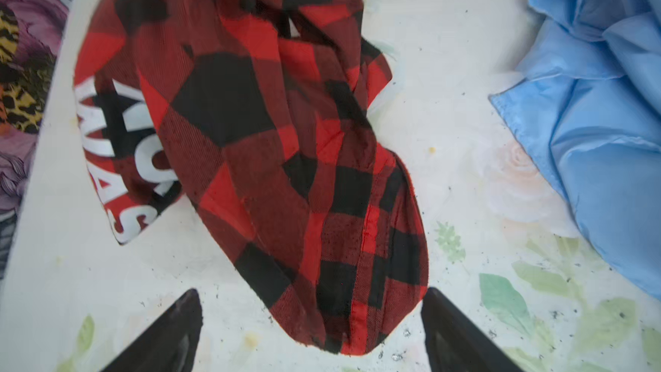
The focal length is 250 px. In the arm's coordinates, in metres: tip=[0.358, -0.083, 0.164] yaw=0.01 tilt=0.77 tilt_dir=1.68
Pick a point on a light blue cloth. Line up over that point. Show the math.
Light blue cloth: at (591, 114)
Where the gripper would land: (325, 273)
Gap right in the picture ≈ 0.257 m
Gap up in the picture ≈ 0.129 m
Picture right, in the arm's axes = (cos(yaw), sin(yaw)) = (cos(0.01), sin(0.01)) = (1.000, 0.010)
Picture up, in the arm's axes = (-sin(yaw), cos(yaw)) = (-0.010, 1.000)
Move = gap right * picture right + gap up * picture up = 0.257 * (1.000, 0.010) + 0.129 * (-0.010, 1.000) = (0.256, 0.132) m
Target = tip + move = (0.358, -0.083) + (0.256, 0.132) = (0.614, 0.049) m
Length of the move = sqrt(0.256^2 + 0.132^2) = 0.288 m
Lined up before moving (within 0.02 m)? 0.288 >= 0.02, so no
